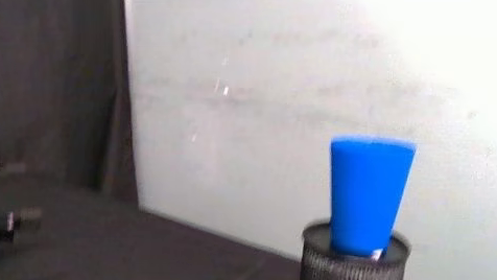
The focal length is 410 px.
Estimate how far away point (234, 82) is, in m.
0.856
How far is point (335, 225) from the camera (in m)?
0.326
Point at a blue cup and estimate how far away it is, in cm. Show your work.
Position in the image: (369, 166)
Edges: (331, 196), (401, 196)
Size in pixels = 401 - 331 = 70 px
True size ≈ 5.0 cm
Distance from the camera = focal length × true size / size in pixels = 410 × 5.0 / 70 = 29.3 cm
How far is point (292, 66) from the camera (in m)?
0.764
